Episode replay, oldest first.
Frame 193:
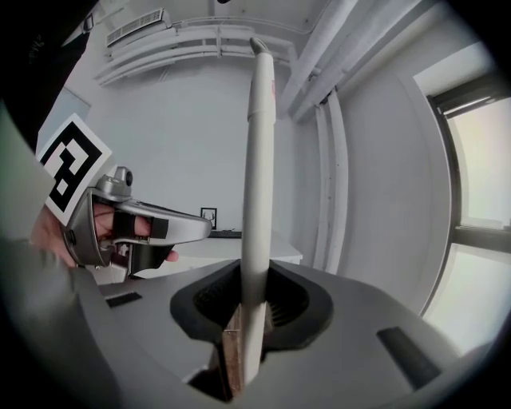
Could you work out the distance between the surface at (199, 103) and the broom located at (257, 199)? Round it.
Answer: approx. 158 centimeters
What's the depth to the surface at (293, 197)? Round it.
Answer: approx. 121 centimeters
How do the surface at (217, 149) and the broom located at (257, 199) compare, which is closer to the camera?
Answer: the broom located at (257, 199)
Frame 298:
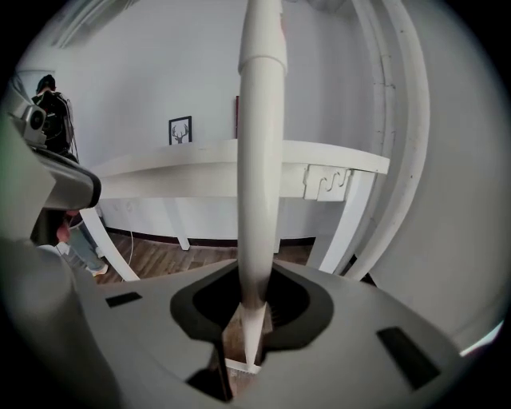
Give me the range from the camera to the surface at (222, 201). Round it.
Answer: approx. 77 centimeters
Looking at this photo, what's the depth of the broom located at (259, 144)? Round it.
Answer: approx. 5 centimeters
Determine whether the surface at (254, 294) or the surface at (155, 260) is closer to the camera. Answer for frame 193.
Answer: the surface at (254, 294)
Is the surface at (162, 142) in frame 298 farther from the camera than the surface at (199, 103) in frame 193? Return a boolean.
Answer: false
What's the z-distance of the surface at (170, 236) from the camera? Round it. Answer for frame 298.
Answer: approx. 89 centimeters
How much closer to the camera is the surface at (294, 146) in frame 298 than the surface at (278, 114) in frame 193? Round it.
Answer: 101 centimeters
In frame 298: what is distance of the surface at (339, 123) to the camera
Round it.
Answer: approx. 58 centimeters
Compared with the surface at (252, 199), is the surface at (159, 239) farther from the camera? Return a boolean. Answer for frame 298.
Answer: true
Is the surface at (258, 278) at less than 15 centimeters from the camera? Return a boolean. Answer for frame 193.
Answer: true
